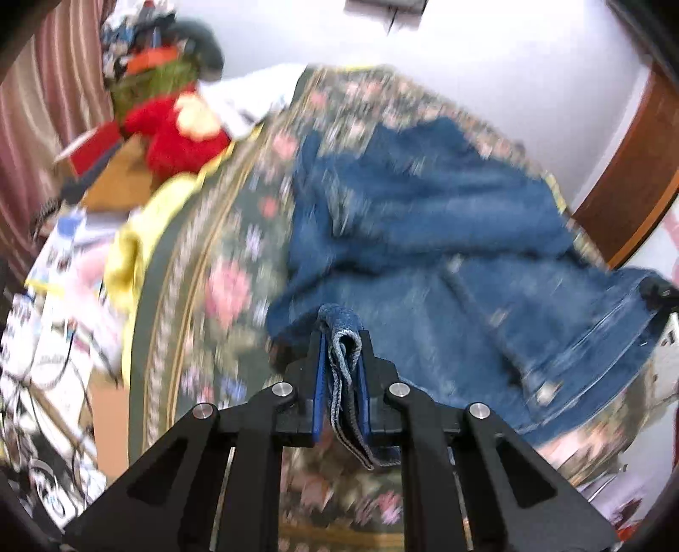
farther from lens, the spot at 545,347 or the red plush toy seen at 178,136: the red plush toy seen at 178,136
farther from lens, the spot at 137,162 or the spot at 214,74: the spot at 214,74
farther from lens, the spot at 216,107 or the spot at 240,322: the spot at 216,107
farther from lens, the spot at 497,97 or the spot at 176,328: the spot at 497,97
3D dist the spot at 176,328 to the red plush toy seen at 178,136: 37 cm
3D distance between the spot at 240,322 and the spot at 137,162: 53 cm
